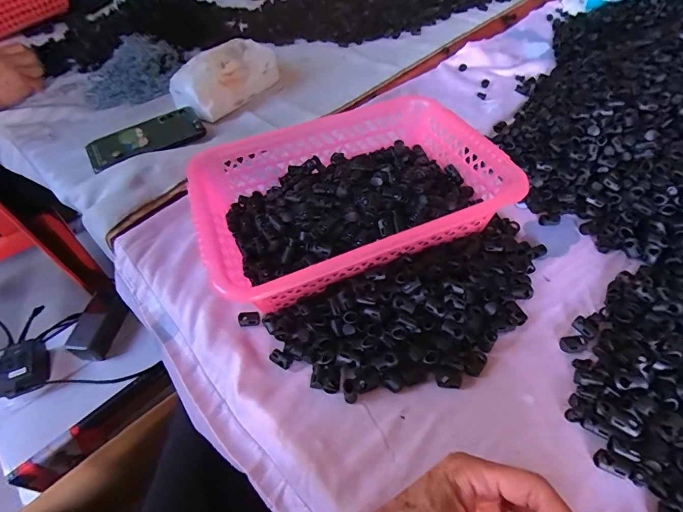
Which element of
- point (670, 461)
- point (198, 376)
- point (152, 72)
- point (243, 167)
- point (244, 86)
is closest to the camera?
point (670, 461)

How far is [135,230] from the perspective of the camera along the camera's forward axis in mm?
451

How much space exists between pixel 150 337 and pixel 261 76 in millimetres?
505

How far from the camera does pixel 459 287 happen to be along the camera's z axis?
0.346 metres

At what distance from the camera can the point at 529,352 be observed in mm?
332

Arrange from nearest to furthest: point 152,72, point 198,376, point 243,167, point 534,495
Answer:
point 534,495 < point 198,376 < point 243,167 < point 152,72

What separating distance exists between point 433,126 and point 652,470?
15.34 inches

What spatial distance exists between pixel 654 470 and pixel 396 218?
26.4cm

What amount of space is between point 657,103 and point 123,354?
2.910 ft

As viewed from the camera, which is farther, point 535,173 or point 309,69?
point 309,69

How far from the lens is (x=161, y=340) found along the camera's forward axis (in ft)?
1.261

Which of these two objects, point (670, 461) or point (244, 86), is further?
point (244, 86)

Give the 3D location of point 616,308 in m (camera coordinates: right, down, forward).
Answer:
(0.245, 0.046, 0.344)

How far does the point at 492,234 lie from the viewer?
1.327 ft

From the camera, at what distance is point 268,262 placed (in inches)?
14.33

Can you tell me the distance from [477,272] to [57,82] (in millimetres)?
770

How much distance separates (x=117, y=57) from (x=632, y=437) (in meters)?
0.879

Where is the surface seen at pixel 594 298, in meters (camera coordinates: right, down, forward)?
(0.237, 0.040, 0.362)

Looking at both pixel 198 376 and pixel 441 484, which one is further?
pixel 198 376

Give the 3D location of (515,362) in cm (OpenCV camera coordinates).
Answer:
(14.8, 9.0, 32.7)

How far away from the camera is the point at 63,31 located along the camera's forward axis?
2.634 feet

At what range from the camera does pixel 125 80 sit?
0.685 m

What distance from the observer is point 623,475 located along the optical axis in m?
0.264
